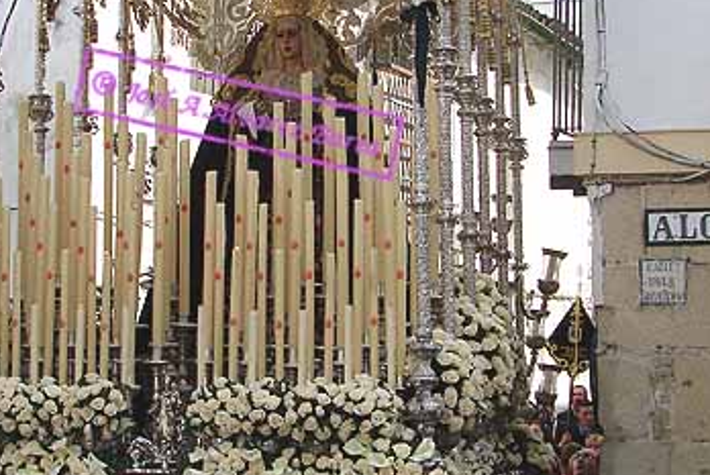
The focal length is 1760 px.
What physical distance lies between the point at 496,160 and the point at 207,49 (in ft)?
5.07

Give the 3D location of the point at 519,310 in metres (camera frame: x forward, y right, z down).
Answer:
(8.67, 0.80, 0.36)

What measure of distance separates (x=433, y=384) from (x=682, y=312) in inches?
64.7

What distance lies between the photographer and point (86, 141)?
7202 mm

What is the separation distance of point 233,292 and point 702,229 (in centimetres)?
216

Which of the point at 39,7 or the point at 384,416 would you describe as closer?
the point at 384,416

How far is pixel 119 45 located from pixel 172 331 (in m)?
2.08

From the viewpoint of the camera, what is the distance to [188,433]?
21.8 feet

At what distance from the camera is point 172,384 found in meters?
6.75

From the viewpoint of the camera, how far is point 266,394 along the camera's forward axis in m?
6.51

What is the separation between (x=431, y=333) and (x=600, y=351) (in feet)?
4.80

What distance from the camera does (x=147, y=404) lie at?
6.93 metres

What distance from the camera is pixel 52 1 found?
8.10 meters

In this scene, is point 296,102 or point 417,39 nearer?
point 417,39

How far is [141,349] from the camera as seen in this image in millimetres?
7120

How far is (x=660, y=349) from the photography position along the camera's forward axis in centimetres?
765

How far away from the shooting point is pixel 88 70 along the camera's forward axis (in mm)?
8092

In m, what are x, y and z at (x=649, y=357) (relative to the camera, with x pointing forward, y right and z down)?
(7.66, 1.26, 0.51)

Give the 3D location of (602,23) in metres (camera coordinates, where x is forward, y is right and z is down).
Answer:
(7.87, 1.10, -0.96)

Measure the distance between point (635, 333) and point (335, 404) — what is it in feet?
5.88
